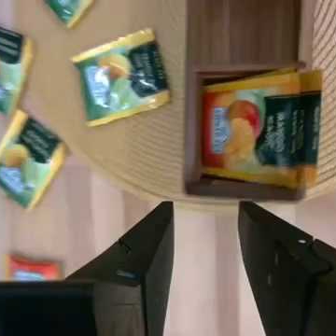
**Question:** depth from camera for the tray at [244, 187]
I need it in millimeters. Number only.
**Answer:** 185

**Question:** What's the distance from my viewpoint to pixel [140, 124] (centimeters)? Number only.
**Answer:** 26.3

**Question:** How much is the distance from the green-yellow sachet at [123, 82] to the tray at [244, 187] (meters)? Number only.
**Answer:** 0.141

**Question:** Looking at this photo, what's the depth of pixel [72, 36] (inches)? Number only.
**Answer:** 10.8

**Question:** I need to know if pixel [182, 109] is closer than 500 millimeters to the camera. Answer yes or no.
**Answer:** Yes

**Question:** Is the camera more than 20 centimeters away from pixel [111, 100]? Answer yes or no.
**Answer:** Yes

